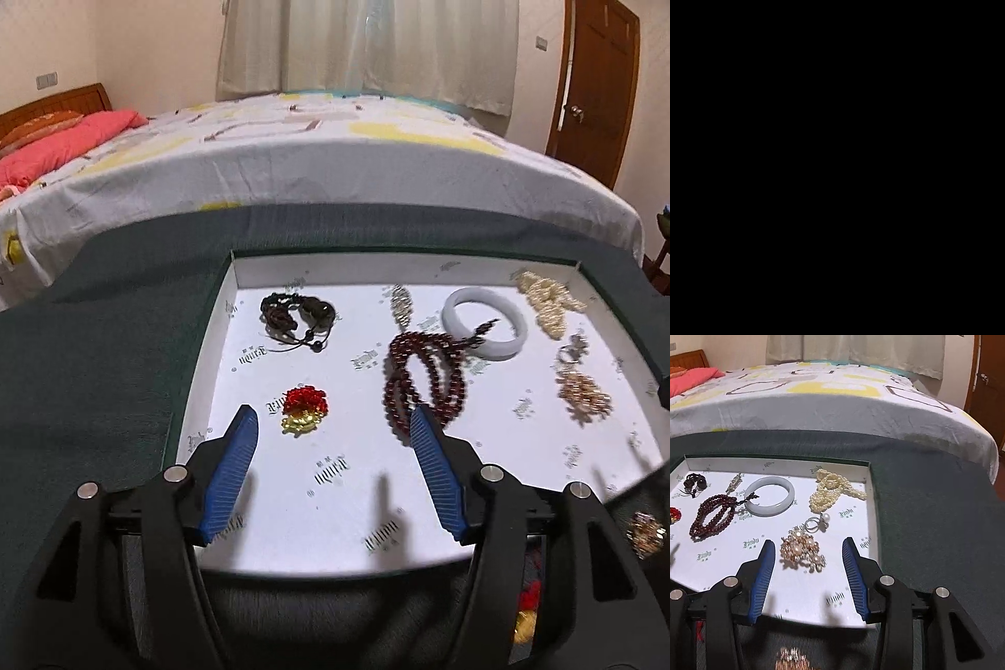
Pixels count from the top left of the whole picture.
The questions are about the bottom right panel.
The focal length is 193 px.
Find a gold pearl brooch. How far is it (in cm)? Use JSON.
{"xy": [804, 552], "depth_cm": 19.2}
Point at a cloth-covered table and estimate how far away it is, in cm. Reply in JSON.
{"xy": [947, 524], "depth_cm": 21.7}
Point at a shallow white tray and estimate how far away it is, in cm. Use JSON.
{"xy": [872, 506], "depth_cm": 21.5}
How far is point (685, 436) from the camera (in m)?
0.50
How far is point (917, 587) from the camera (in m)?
0.16
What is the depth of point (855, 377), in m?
0.72
